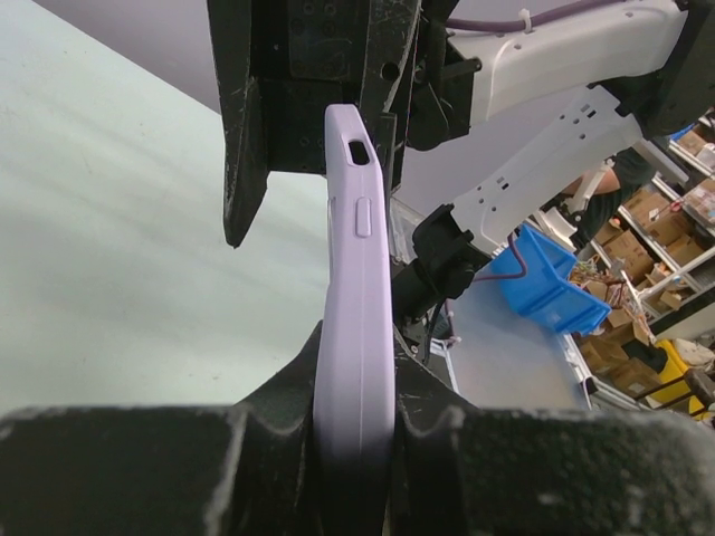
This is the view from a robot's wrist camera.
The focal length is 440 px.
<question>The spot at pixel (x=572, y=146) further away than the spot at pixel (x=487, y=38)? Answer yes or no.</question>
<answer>Yes.</answer>
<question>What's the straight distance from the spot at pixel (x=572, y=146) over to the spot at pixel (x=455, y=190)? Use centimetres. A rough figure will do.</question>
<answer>Approx. 44 cm.</answer>
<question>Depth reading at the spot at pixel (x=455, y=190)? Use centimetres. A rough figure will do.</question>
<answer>Approx. 86 cm.</answer>
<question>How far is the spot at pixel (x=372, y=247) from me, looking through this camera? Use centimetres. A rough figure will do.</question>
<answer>Approx. 9 cm.</answer>
